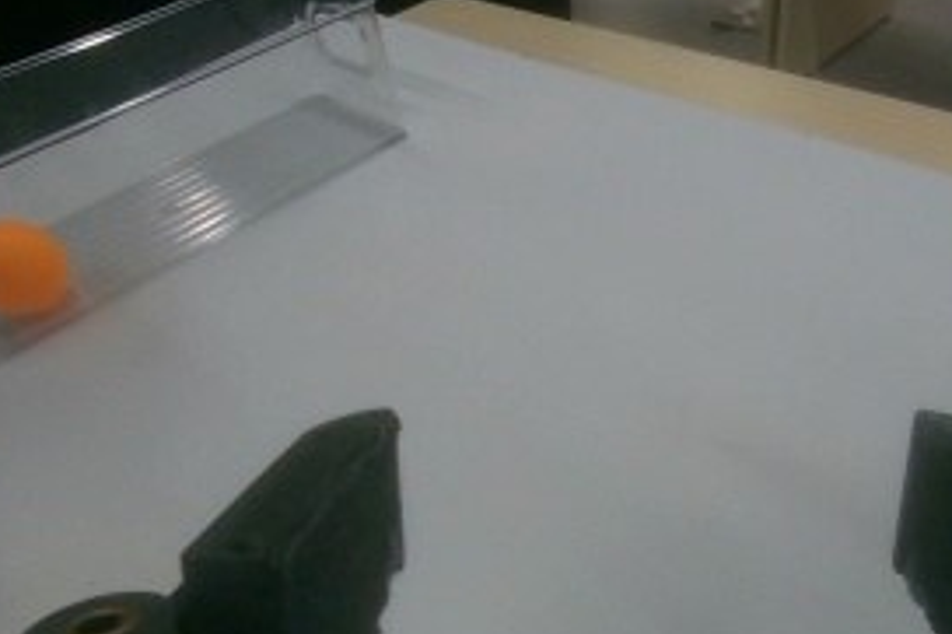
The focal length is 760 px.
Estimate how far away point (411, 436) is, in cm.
27.4
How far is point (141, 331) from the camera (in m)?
0.330
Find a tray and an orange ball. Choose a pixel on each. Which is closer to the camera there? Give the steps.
Tray: pixel (218, 173), depth ≈ 41.2 cm
Orange ball: pixel (12, 264), depth ≈ 32.0 cm
Comparison: 32.0 < 41.2
Closer: orange ball
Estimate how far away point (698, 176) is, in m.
0.372
